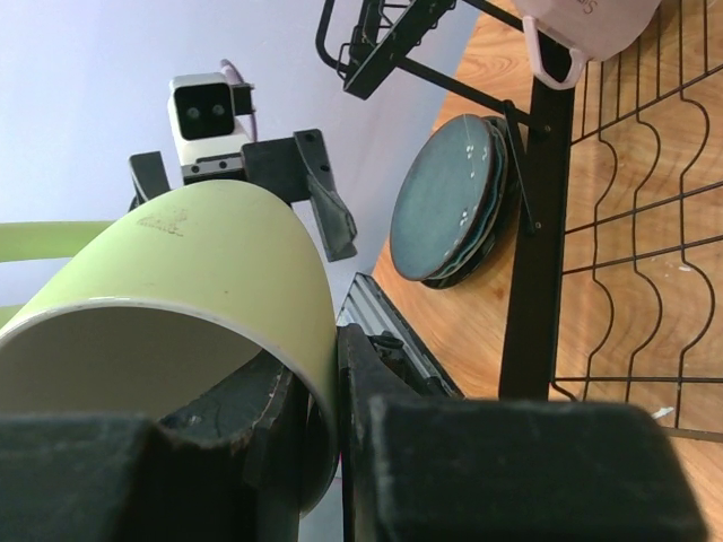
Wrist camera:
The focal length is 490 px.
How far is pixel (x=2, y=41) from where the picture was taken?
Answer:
about 25.8 inches
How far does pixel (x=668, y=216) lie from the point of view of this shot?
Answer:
about 14.7 inches
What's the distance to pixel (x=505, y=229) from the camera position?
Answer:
about 20.8 inches
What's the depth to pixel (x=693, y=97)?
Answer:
about 15.0 inches
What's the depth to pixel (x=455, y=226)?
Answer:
about 22.3 inches
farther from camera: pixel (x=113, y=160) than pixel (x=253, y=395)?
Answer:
yes
